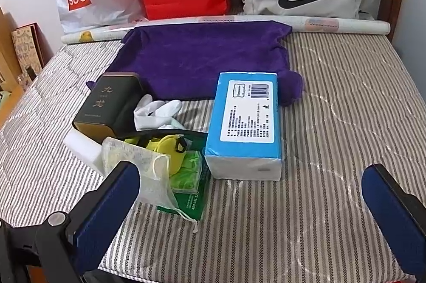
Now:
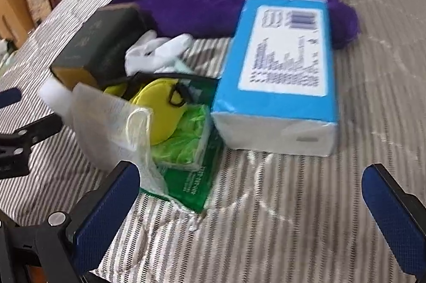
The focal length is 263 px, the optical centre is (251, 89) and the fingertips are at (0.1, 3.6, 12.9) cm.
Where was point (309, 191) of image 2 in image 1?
[268, 202]
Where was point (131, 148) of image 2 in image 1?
[156, 180]
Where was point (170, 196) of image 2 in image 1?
[179, 210]
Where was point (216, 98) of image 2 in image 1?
[207, 147]
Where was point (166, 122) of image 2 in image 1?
[175, 162]
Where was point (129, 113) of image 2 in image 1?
[154, 158]
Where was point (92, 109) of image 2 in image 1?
[122, 155]
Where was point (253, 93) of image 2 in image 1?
[229, 143]
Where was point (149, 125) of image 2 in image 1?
[168, 166]
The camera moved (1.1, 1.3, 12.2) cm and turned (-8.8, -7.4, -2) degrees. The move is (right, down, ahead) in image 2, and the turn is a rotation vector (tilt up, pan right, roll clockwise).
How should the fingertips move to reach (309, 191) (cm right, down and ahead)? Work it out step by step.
Match in image 1: (268, 202)
Lens distortion: too large to triangulate
Depth ~ 19.7 cm
Right of the camera ~ 4.7 cm
Down from the camera ~ 8.3 cm
From the fingertips = (right, down, depth) - fingertips = (4.7, 8.3, 19.7) - (0.1, 3.6, 12.9) = (4.6, 4.7, 6.8) cm
Would the fingertips close on that exact spot? no
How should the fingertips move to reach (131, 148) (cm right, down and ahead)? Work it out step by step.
Match in image 1: (156, 180)
Lens distortion: large, but it has little effect on this depth
Corrected for the turn = (156, 180) rotated by (8.8, 7.4, 2) degrees = (194, 132)
Parallax in x = 194 - 131 = 63 px
Pixels from centre = 194 - 251 = -57 px
Depth = (focal length * move right - pixels from centre * move ahead) / parallax = (263 * 1.1 - (-57) * 12.2) / 63 = (289.3 - (-695.4)) / 63 = 984.7 / 63 = 15.6 cm
Right of the camera ~ -7.9 cm
Down from the camera ~ 3.9 cm
From the fingertips = (right, down, depth) - fingertips = (-7.9, 3.9, 15.6) - (0.1, 3.6, 12.9) = (-8.0, 0.3, 2.7) cm
Would the fingertips close on that exact spot? no
